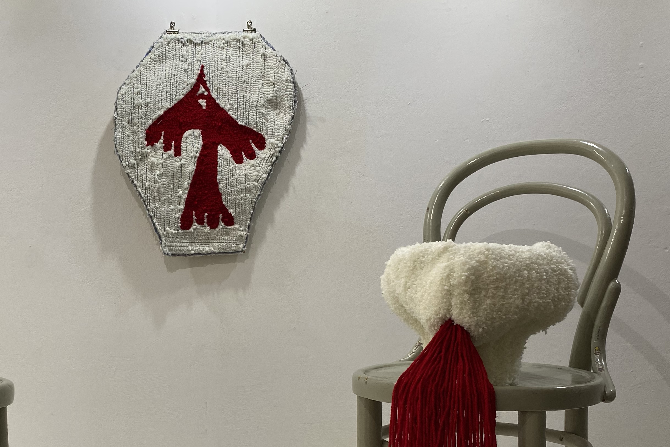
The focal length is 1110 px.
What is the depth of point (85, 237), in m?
2.22
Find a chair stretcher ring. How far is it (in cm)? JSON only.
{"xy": [549, 437], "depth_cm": 178.7}
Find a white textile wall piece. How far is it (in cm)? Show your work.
Pixel: (205, 134)
Opposite edges: (185, 254), (223, 31)
Apparent size = sqrt((223 - 185)^2 + (254 - 31)^2) = 226 px
True size: about 44.3 cm
Distance from the camera = focal length * true size / apparent size = 1110 * 44.3 / 226 = 217.6 cm
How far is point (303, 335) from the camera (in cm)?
222.8
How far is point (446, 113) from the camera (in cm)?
216.7
